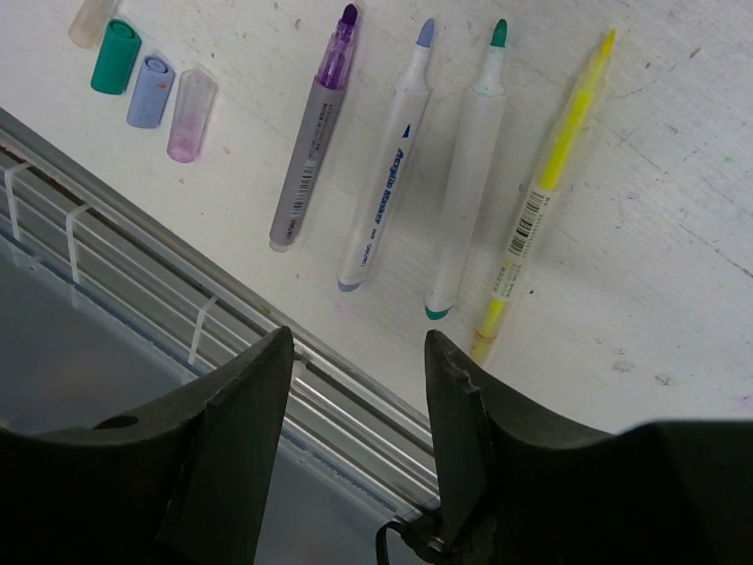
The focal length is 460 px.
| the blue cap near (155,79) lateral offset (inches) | 3 to the left |
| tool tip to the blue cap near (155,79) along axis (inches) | 4 |
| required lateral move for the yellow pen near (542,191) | right |
